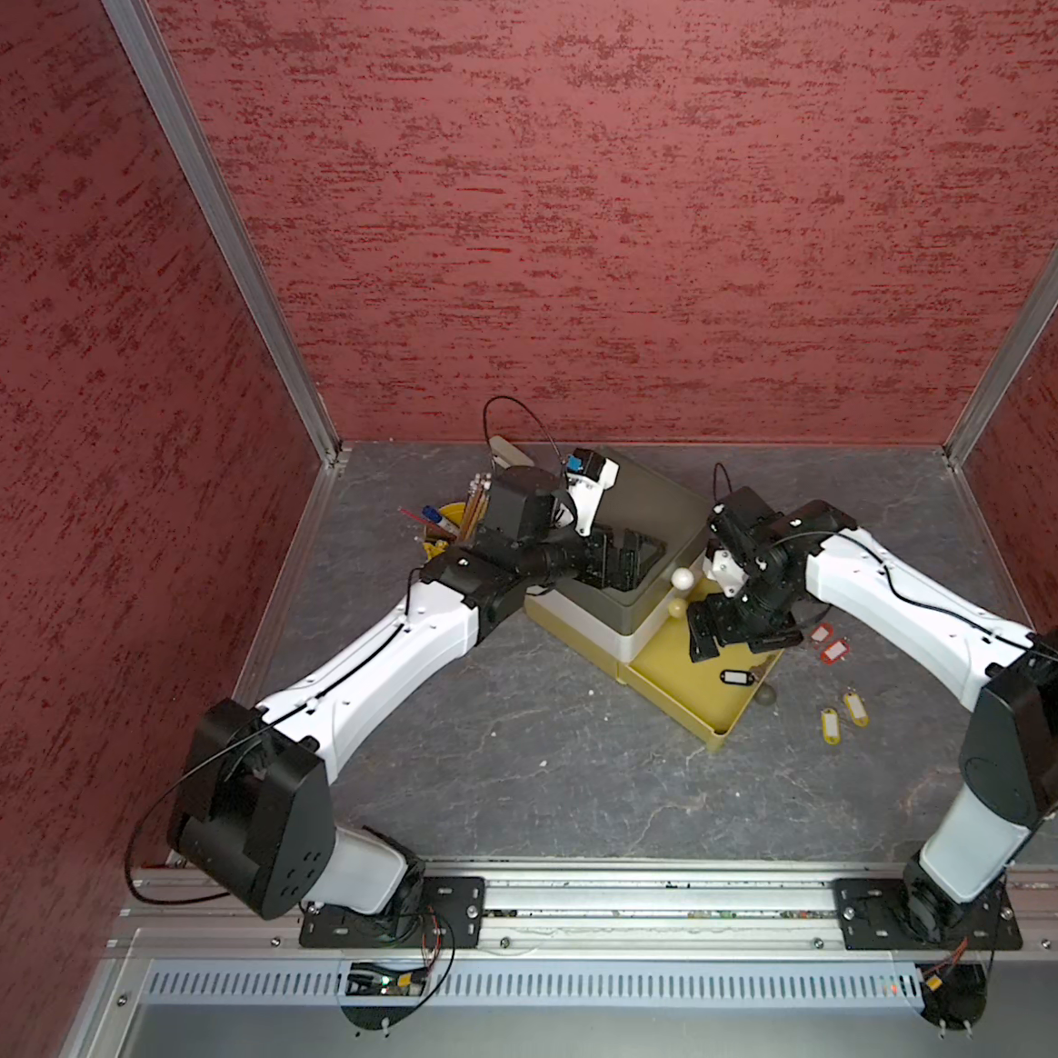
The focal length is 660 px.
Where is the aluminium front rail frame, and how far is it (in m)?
(554, 935), 0.744 m
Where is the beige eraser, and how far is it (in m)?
(500, 450), 1.184 m
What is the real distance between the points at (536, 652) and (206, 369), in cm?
60.3
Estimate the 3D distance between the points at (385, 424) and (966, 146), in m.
1.016
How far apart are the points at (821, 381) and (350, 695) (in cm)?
96.0
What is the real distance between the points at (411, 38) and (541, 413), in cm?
59.7
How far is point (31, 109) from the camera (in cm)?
62.9
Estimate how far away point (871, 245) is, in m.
0.962
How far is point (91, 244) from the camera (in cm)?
70.1
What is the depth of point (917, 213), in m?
0.925
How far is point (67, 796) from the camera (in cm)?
68.0
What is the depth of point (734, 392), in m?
1.177
